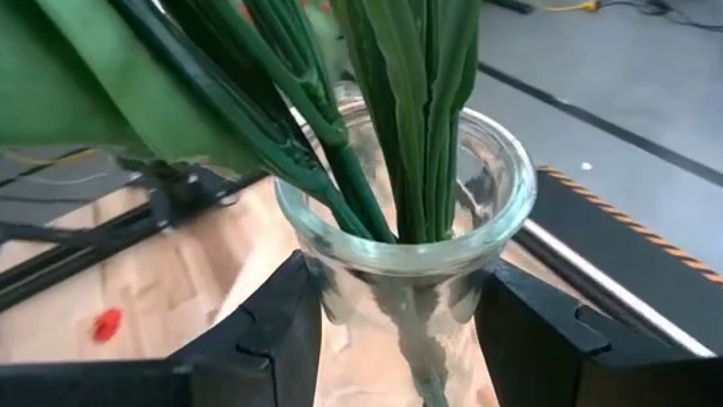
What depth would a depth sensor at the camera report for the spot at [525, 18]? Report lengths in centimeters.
289.6 centimeters
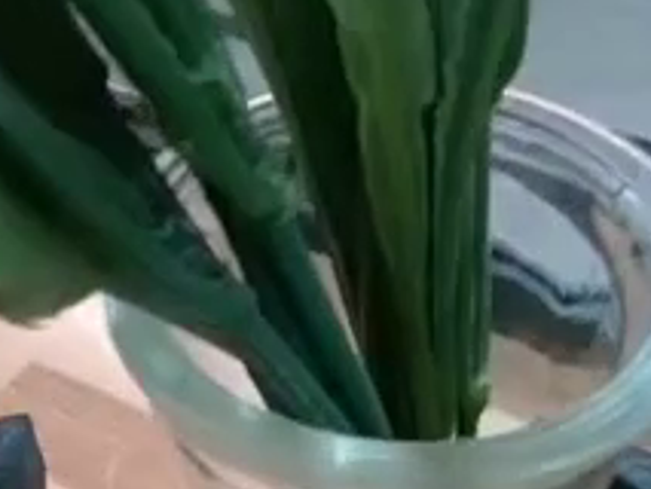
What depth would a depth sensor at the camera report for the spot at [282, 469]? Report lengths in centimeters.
7.0 centimeters
